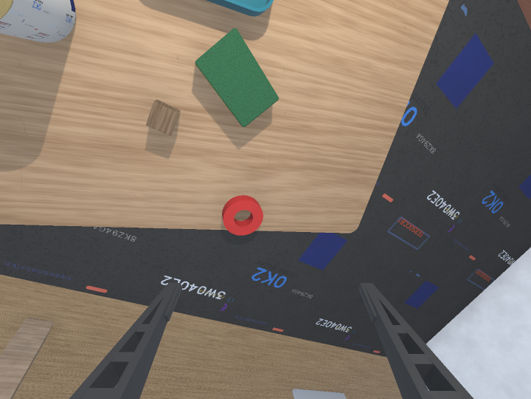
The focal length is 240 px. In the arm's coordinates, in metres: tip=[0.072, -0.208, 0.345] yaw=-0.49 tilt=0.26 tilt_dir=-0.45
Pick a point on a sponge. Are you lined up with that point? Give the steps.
Sponge: pixel (237, 77)
Going straight down, the gripper lands at: (220, 147)
Error right in the picture ≈ 0.025 m
Error up in the picture ≈ 0.093 m
Picture right, in the arm's axes = (cos(yaw), sin(yaw)) = (cos(-0.49), sin(-0.49)) = (0.882, -0.471)
Picture up, in the arm's axes = (-sin(yaw), cos(yaw)) = (0.471, 0.882)
Move = error right × picture right + error up × picture up = 0.025 × (0.882, -0.471) + 0.093 × (0.471, 0.882) = (0.066, 0.070) m
Goal = tip + move = (0.072, -0.208) + (0.066, 0.070) = (0.138, -0.138) m
Distance to move = √(0.066² + 0.070²) = 0.096 m
Lined up (within 0.02 m)? 0.096 ≥ 0.02, so no
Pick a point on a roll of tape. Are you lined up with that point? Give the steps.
Roll of tape: pixel (245, 224)
Going straight down, the gripper lands at: (220, 147)
Error right in the picture ≈ 0.029 m
Error up in the picture ≈ -0.132 m
Picture right, in the arm's axes = (cos(yaw), sin(yaw)) = (cos(-0.49), sin(-0.49)) = (0.882, -0.471)
Picture up, in the arm's axes = (-sin(yaw), cos(yaw)) = (0.471, 0.882)
Move = error right × picture right + error up × picture up = 0.029 × (0.882, -0.471) + (-0.132) × (0.471, 0.882) = (-0.037, -0.130) m
Goal = tip + move = (0.072, -0.208) + (-0.037, -0.130) = (0.035, -0.338) m
Distance to move = √((-0.037)² + (-0.130)²) = 0.135 m
Lined up (within 0.02 m)? 0.135 ≥ 0.02, so no
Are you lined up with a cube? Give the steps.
Cube: pixel (163, 117)
Going straight down, the gripper lands at: (220, 147)
Error right in the picture ≈ -0.068 m
Error up in the picture ≈ 0.051 m
Picture right, in the arm's axes = (cos(yaw), sin(yaw)) = (cos(-0.49), sin(-0.49)) = (0.882, -0.471)
Picture up, in the arm's axes = (-sin(yaw), cos(yaw)) = (0.471, 0.882)
Move = error right × picture right + error up × picture up = -0.068 × (0.882, -0.471) + 0.051 × (0.471, 0.882) = (-0.036, 0.077) m
Goal = tip + move = (0.072, -0.208) + (-0.036, 0.077) = (0.036, -0.131) m
Distance to move = √((-0.036)² + 0.077²) = 0.085 m
Lined up (within 0.02 m)? 0.085 ≥ 0.02, so no
